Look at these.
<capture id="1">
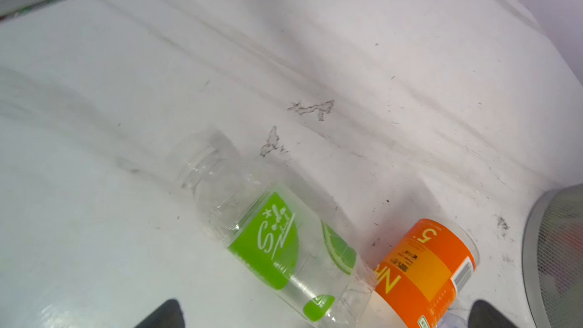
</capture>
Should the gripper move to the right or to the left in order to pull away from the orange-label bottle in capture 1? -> Left.
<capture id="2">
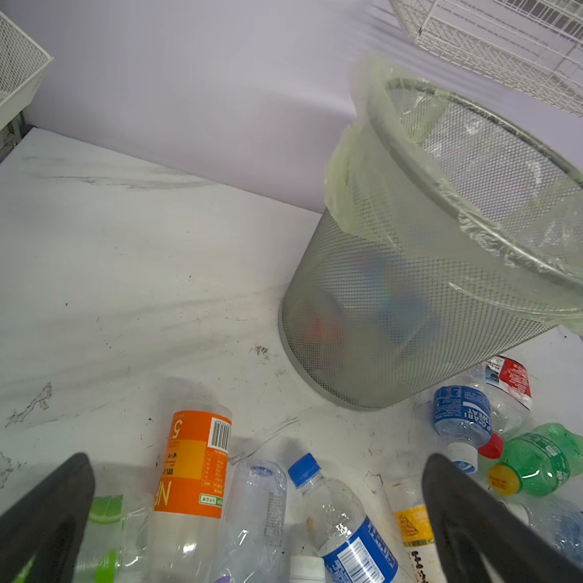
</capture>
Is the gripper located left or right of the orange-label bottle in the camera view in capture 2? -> Right.
